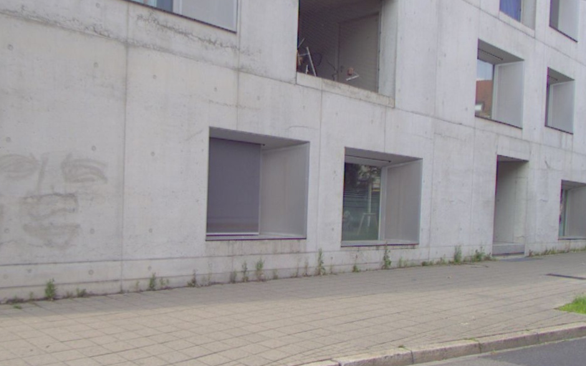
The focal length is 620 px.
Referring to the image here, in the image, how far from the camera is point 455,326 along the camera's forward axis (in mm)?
8271

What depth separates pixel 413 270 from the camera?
1429 centimetres

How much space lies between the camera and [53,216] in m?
8.58

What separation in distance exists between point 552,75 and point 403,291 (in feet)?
50.3

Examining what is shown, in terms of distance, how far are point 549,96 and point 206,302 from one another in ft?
56.3

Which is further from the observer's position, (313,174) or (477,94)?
(477,94)

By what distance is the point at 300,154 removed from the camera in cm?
1277

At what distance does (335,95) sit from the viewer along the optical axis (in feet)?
44.2

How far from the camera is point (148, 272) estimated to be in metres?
9.80

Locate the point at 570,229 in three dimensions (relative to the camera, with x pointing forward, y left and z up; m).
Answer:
(25.40, -10.76, -1.77)

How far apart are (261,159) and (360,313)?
455 centimetres

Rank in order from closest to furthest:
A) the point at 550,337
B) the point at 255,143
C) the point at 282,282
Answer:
the point at 550,337
the point at 282,282
the point at 255,143

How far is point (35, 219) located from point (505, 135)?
15219mm

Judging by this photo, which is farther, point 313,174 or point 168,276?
point 313,174

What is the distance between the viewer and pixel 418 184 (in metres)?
16.1

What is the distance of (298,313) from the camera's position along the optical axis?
27.7 feet

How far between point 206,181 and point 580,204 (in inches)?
775

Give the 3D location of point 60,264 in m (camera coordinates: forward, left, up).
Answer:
(8.65, 3.38, -1.13)

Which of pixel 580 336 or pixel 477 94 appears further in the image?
pixel 477 94

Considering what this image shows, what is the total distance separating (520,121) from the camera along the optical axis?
20.7 m

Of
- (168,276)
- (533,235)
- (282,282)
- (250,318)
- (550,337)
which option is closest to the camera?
(250,318)

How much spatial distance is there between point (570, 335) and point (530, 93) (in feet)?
44.6

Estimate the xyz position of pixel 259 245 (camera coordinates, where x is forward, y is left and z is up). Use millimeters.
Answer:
(11713, 655, -1146)
